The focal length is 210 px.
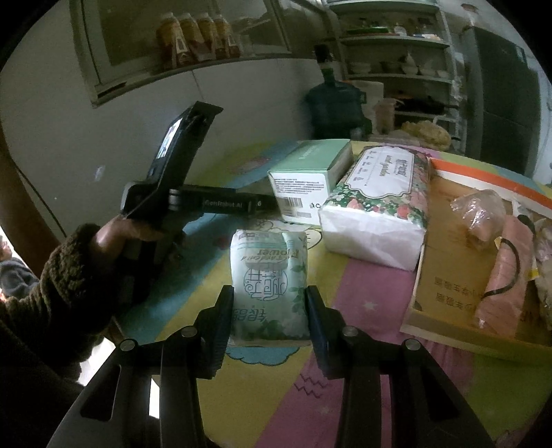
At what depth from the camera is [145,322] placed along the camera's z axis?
18.4 centimetres

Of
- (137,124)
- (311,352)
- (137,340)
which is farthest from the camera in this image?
(137,124)

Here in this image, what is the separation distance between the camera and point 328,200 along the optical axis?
0.16 meters

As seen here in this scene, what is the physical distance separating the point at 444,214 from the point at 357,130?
82.4 centimetres

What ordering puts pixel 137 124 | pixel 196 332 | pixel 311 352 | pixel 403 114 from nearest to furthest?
1. pixel 196 332
2. pixel 311 352
3. pixel 137 124
4. pixel 403 114

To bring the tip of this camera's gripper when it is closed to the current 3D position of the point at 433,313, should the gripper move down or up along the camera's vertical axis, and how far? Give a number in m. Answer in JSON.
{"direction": "down", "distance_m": 0.021}

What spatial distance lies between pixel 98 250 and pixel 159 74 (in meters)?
0.41

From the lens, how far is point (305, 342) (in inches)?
4.00

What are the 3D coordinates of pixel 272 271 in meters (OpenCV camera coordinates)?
(0.000, 0.020, 0.117)

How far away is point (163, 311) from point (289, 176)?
7.41 inches

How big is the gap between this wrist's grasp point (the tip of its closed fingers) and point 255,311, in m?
0.02

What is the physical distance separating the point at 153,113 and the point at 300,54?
107.5 centimetres

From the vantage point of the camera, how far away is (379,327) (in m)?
0.13

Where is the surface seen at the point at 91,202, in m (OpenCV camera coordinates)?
(-0.329, -0.060, 0.278)

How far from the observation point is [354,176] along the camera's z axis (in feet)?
0.57

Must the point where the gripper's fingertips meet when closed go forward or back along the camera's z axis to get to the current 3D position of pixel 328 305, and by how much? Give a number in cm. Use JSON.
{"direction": "forward", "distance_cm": 2.5}

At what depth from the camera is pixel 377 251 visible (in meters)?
0.16

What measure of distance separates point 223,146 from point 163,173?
1.351ft

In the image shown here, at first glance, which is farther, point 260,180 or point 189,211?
point 260,180

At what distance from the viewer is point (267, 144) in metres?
0.51

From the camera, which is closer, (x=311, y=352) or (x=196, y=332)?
(x=196, y=332)

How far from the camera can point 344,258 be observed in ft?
0.60

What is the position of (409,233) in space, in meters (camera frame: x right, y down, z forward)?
(0.095, -0.001, 0.125)

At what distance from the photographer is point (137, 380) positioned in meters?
0.05

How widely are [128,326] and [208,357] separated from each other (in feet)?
0.63

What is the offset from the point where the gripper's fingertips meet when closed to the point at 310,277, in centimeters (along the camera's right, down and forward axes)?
(3.2, 0.0, 5.1)

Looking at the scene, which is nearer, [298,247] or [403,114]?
[298,247]
